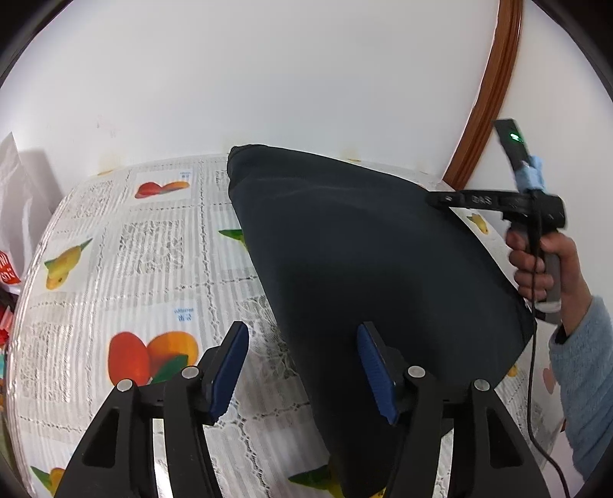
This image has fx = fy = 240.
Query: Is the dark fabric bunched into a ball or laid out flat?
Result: Laid out mostly flat
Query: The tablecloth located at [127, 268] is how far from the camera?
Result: 18.7 centimeters
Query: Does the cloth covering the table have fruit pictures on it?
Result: Yes, the table covering is printed with colourful fruit.
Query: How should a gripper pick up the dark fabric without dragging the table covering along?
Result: Pinch only the dark fabric near an edge and lift it gently straight up, keeping the jaws clear of the cloth beneath.
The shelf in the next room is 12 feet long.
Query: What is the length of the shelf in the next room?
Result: 12 feet
